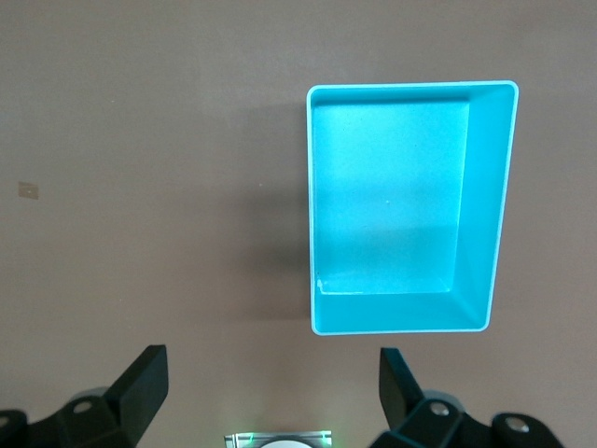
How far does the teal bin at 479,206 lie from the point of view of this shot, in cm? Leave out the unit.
48.8

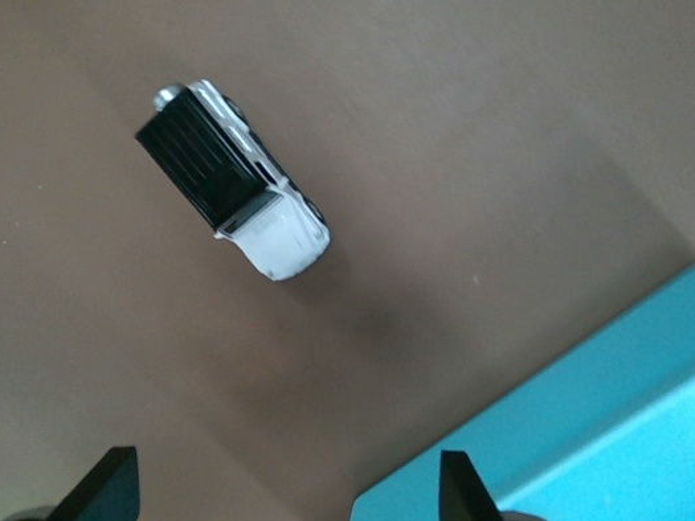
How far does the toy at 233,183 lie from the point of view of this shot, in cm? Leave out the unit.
29.2

